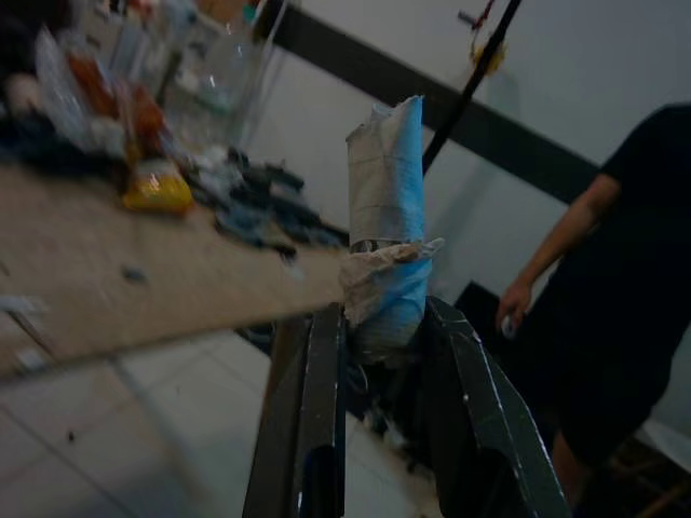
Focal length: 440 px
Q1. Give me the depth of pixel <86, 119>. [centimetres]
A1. It's 47.9 cm away.

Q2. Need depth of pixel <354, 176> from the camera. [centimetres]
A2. Pixel <354, 176> sits about 10.3 cm away.

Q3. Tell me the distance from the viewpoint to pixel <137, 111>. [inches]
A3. About 20.0 in.

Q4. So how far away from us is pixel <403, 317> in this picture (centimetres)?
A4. The depth is 9.4 cm.

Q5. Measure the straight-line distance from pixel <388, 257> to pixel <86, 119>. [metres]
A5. It comes to 0.506 m.

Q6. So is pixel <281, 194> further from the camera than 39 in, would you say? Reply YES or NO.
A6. NO

